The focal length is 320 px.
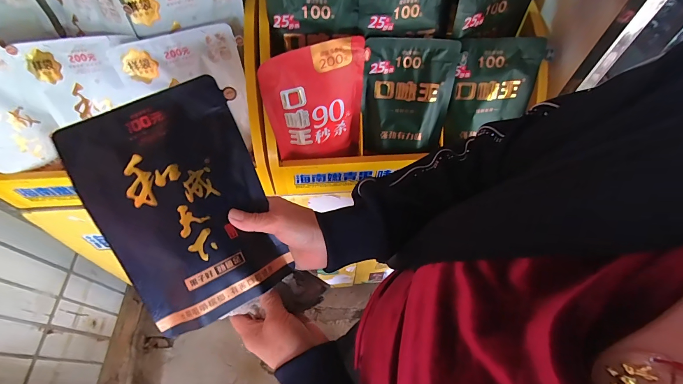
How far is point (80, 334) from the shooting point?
34.33 inches

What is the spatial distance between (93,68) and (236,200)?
0.368m

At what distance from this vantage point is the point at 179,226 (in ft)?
1.001

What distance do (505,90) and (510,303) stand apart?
48.6 centimetres

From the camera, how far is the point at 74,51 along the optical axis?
0.468 m

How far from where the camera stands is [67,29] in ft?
1.728

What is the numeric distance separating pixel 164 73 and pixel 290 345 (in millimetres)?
439

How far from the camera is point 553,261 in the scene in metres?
0.178

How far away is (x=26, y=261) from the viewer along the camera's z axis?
73.4 centimetres

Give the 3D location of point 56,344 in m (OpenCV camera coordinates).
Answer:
(-0.720, 0.386, 0.802)

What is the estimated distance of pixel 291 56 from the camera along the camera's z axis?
44.1 centimetres

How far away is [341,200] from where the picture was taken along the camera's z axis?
0.688 m

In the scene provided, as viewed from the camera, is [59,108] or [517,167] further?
[59,108]

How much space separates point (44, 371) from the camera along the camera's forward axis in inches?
30.36

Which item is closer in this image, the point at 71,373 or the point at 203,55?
the point at 203,55

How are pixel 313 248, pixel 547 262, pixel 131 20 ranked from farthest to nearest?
pixel 131 20 → pixel 313 248 → pixel 547 262

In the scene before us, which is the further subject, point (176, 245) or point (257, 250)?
point (257, 250)

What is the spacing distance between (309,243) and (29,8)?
23.05 inches

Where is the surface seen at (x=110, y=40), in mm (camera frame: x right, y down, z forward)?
(-342, -225, 469)

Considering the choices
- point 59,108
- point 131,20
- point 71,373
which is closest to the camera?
point 131,20

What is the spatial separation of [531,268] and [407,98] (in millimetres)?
431

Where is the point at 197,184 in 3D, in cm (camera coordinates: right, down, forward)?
(-14.2, -0.8, 31.3)

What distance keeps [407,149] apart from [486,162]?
28.8 cm
